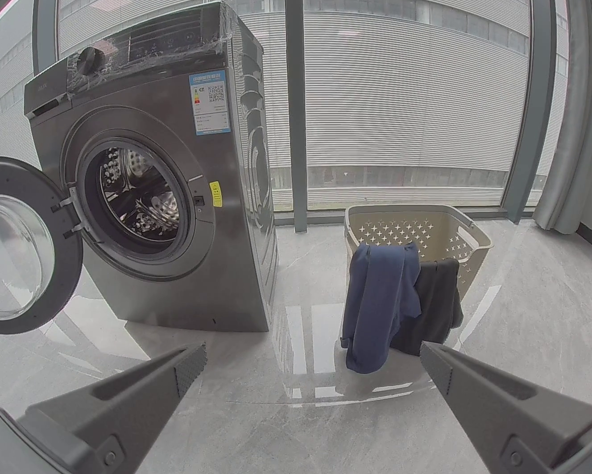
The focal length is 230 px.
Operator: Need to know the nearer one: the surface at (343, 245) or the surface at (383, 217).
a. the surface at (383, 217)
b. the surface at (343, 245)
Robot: a
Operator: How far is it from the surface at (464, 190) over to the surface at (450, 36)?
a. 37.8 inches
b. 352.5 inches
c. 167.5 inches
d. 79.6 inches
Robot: a
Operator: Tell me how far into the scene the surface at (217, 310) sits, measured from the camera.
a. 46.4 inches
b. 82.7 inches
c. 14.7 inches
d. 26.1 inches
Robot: d
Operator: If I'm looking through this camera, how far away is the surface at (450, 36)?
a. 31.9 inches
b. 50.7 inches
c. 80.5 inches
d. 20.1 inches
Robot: a
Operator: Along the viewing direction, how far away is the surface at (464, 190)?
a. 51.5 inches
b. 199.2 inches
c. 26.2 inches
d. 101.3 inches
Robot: a
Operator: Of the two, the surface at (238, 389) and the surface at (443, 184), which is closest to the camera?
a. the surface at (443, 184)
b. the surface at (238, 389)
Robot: b
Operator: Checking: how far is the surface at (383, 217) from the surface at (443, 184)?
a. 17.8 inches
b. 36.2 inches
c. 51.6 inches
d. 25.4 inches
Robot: b
